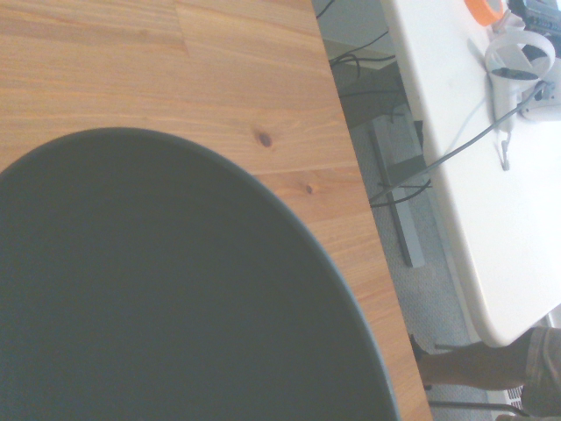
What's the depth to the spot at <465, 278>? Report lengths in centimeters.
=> 61.2 centimeters
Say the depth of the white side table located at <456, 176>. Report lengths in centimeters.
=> 63.8 centimeters
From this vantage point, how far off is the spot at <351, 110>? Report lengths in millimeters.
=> 853 millimeters
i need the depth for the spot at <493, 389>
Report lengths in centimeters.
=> 140.3 centimeters
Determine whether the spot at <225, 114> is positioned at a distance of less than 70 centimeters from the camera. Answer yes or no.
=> yes
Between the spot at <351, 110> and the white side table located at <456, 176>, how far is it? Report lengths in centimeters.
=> 26.6 centimeters
